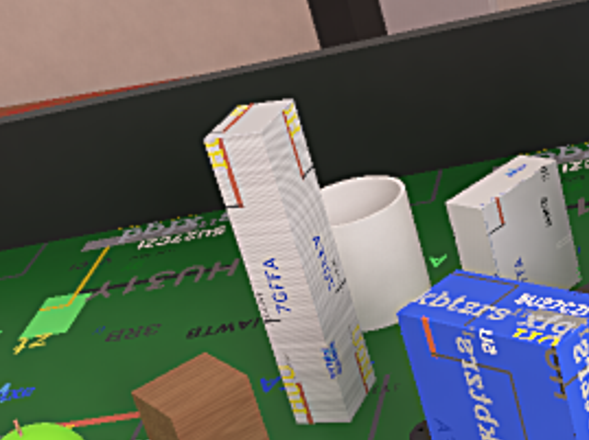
Tell me how far into the scene the mug at (377, 246) sits, measured from the camera. Use cm. Roughly is fine.
It's 97 centimeters away.
What distance separates the box at (292, 259) from the camera, in cm? Roughly is fine.
Approximately 84 centimeters.
is pixel (390, 213) nearer to camera compared to pixel (421, 195)
Return a boolean.
true
